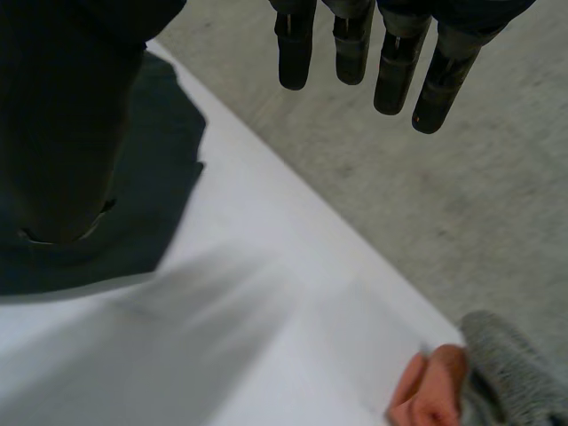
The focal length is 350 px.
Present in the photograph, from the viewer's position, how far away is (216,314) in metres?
0.260

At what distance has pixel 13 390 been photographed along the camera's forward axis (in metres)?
0.150

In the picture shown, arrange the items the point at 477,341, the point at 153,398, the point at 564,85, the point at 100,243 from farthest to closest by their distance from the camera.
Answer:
the point at 564,85, the point at 477,341, the point at 100,243, the point at 153,398

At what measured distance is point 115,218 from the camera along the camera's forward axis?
0.864 ft

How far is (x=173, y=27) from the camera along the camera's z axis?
2.479 ft

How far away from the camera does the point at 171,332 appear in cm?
22.4

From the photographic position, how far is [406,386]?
1.125 feet

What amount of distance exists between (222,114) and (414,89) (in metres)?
0.349

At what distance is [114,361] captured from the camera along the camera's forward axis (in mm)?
187

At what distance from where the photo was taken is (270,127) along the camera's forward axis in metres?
0.707

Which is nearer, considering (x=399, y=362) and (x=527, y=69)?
(x=399, y=362)

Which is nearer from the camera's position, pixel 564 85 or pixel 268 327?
pixel 268 327

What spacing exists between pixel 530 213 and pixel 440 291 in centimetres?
19.5

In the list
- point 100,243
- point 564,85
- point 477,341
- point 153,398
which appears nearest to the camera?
point 153,398

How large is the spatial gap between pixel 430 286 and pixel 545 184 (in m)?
0.246

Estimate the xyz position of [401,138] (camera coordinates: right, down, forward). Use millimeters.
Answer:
(213, -126, 616)

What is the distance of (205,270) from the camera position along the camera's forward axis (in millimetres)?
290

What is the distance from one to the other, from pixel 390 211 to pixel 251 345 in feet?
1.484

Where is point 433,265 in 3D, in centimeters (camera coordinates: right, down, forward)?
(27.4, 10.0, 62.6)

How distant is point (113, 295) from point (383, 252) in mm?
533

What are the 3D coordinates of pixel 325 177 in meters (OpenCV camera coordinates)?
(0.086, -0.064, 0.679)

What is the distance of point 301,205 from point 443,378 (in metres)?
0.322

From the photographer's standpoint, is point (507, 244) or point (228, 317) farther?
point (507, 244)
